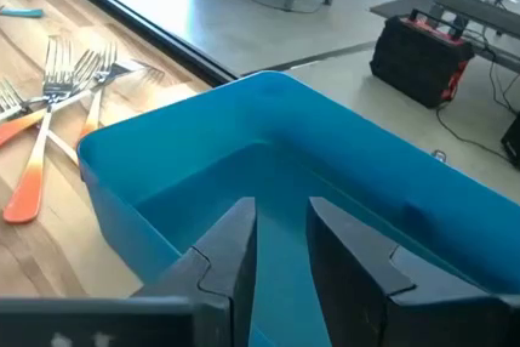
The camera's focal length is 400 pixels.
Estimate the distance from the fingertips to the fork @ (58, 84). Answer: Approx. 0.348 metres
